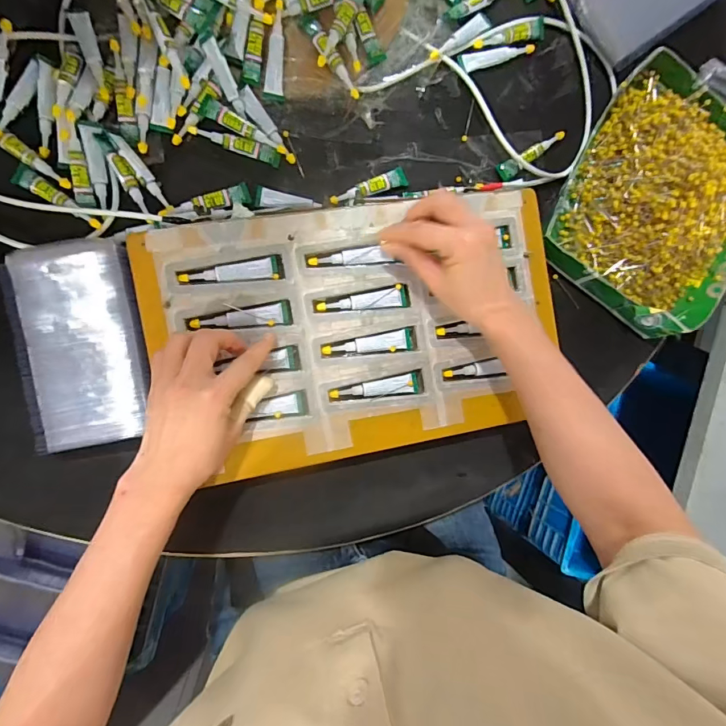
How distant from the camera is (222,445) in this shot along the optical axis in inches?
12.99

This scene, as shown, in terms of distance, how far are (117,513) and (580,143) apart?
55.1 cm

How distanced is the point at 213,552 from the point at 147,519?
0.127 m

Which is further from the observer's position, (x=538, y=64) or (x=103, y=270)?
(x=538, y=64)

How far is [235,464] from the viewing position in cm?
37.3

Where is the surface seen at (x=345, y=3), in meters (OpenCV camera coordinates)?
(-0.015, -0.325, 0.395)

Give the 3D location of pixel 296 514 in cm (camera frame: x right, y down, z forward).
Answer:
(-6.8, 15.6, 43.8)

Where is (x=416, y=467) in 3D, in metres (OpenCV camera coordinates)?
(0.056, 0.111, 0.451)

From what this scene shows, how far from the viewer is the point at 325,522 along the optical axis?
0.448m

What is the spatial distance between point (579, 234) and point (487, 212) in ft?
0.388

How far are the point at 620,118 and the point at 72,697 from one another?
2.202ft

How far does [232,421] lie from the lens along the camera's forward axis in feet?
1.103

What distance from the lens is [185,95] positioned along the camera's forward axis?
1.273 ft

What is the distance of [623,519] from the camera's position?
0.312m

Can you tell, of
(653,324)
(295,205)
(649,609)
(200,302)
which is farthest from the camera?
(653,324)

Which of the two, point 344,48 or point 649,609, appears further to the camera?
point 344,48

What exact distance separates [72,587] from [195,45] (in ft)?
1.453

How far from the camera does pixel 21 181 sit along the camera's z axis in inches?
14.41

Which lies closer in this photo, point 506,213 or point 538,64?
point 506,213

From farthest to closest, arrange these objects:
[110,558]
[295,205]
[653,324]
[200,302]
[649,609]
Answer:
[653,324] > [295,205] > [200,302] > [110,558] > [649,609]

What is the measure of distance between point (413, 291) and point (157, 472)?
0.259m

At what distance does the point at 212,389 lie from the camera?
1.016 feet

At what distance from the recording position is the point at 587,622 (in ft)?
0.820
